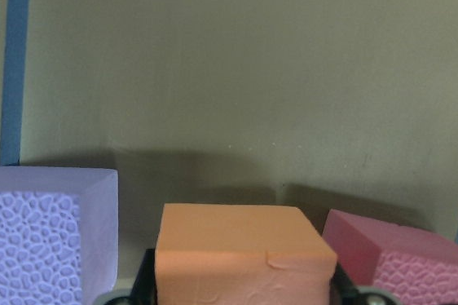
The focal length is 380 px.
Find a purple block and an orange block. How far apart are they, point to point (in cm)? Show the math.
Purple block: at (31, 231), depth ≈ 13.1 cm
Orange block: at (245, 271), depth ≈ 12.8 cm
Offset across the image ≈ 7.4 cm
Depth offset = 13.1 - 12.8 = 0.3 cm
Distance = √(offset across the image² + depth offset²) = √(7.4² + 0.3²) = 7.4 cm
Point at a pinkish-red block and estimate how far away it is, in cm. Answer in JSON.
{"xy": [411, 262], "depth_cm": 14.1}
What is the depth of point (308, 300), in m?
0.131
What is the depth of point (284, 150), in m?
0.192
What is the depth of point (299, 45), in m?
0.184
